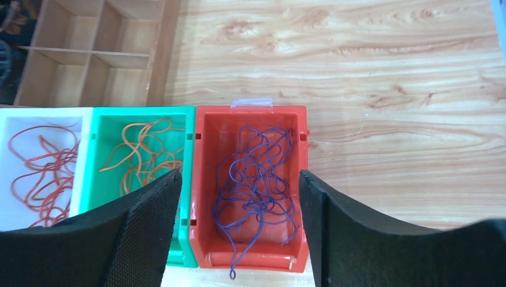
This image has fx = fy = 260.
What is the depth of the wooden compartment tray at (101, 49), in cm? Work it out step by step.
Physical size ≈ 18.6 cm
Edge pixels: (28, 53), (170, 53)
Size in pixels = 170 - 28 = 142 px
Distance = focal length * physical size / size in pixels = 260 * 18.6 / 142 = 34.1 cm
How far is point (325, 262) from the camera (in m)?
0.09
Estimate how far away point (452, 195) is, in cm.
31.6
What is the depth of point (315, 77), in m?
0.36
